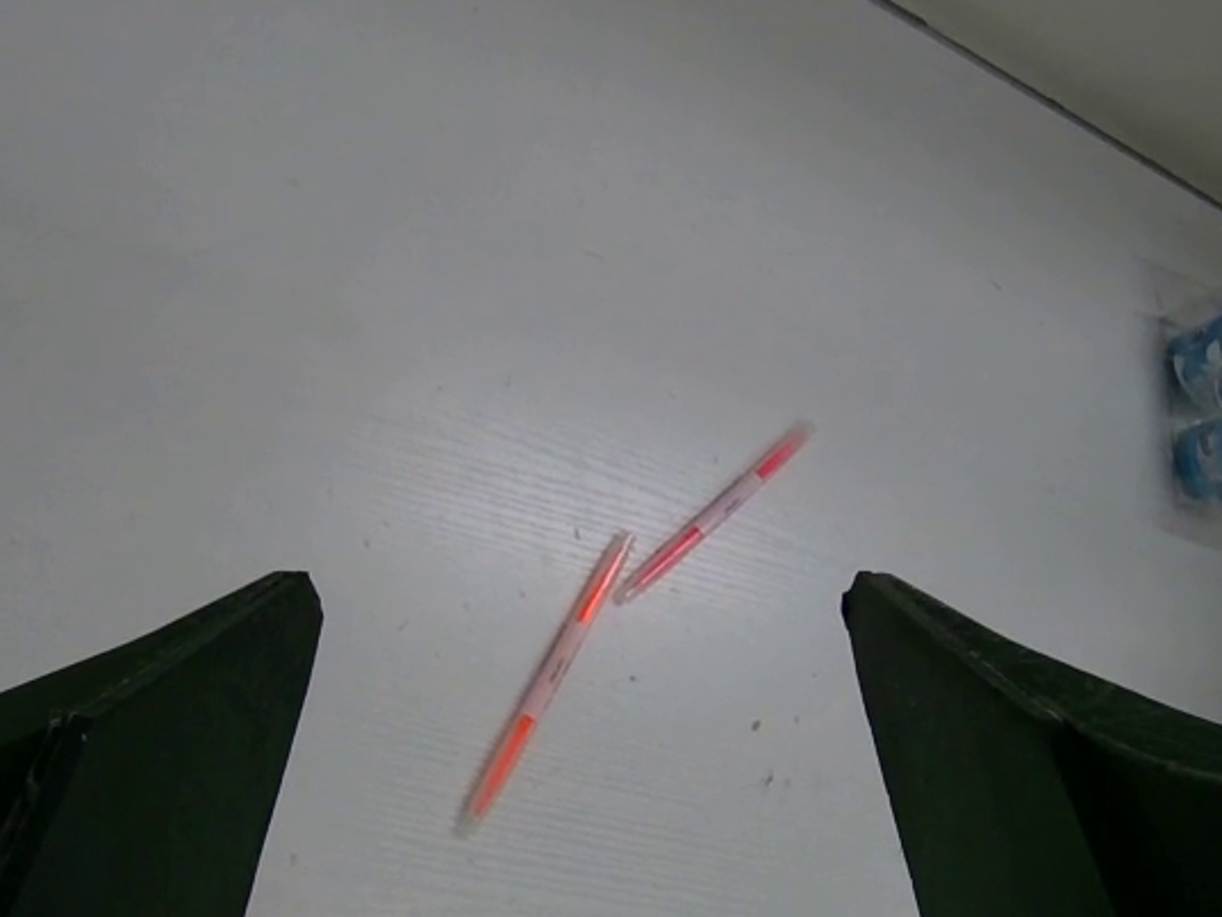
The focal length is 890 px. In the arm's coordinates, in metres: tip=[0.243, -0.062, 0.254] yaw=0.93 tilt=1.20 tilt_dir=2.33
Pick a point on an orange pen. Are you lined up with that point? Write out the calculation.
Orange pen: at (567, 645)
Going straight down, the gripper lands at: (362, 684)
Gap right in the picture ≈ 0.091 m
Gap up in the picture ≈ 0.020 m
Picture right, in the arm's axes = (cos(yaw), sin(yaw)) = (cos(0.93), sin(0.93)) = (0.598, 0.802)
Picture up, in the arm's axes = (-sin(yaw), cos(yaw)) = (-0.802, 0.598)
Move = gap right × picture right + gap up × picture up = 0.091 × (0.598, 0.802) + 0.020 × (-0.802, 0.598) = (0.038, 0.085) m
New position = tip + move = (0.243, -0.062) + (0.038, 0.085) = (0.281, 0.023) m
Length of the move = √(0.038² + 0.085²) = 0.093 m
Lined up (within 0.02 m)? 0.093 ≥ 0.02, so no
